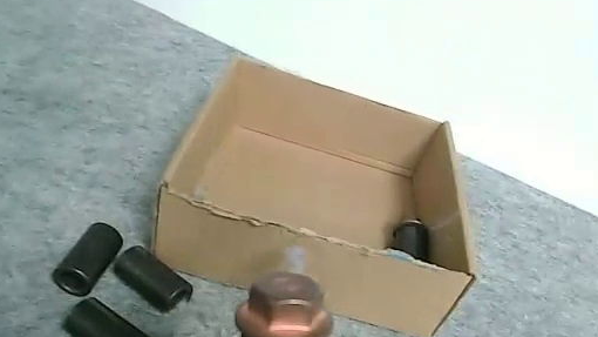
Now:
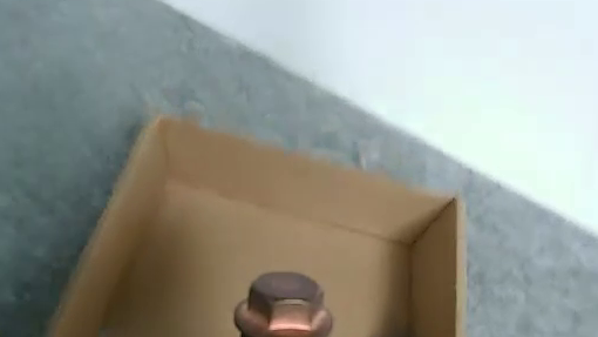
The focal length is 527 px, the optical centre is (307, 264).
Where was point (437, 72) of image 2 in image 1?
[418, 69]
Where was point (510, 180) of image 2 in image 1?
[478, 153]
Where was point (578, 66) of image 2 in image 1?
[514, 50]
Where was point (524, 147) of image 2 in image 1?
[485, 121]
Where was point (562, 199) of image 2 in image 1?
[517, 162]
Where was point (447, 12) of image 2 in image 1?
[423, 22]
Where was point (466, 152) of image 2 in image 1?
hidden
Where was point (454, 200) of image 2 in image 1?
[442, 122]
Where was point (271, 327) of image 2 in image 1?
moved
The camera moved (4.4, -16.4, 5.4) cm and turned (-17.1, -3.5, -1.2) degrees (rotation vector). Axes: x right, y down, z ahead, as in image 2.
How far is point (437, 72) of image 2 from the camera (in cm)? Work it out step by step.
In image 1: (418, 69)
Lens distortion: small
Corrected for the turn = (418, 69) rotated by (17.1, 3.5, 1.2) degrees = (483, -141)
Parallax in y = -141 − 72 = -213 px
Pixels from centre = -141 − 264 = -405 px
Depth = (focal length × move down − pixels from centre × move ahead) ÷ parallax = (527 × (-16.4) − (-405) × 5.4) ÷ (-213) = (-8642.8 − (-2187)) ÷ (-213) = -6455.8 ÷ (-213) = 30.3 cm
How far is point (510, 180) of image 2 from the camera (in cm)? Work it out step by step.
In image 1: (478, 153)
Lens distortion: small
Corrected for the turn = (478, 153) rotated by (17.1, 3.5, 1.2) degrees = (542, -29)
Parallax in y = -29 − 180 = -209 px
Pixels from centre = -29 − 264 = -293 px
Depth = (focal length × move down − pixels from centre × move ahead) ÷ parallax = (527 × (-16.4) − (-293) × 5.4) ÷ (-209) = (-8642.8 − (-1582.2)) ÷ (-209) = -7060.6 ÷ (-209) = 33.8 cm
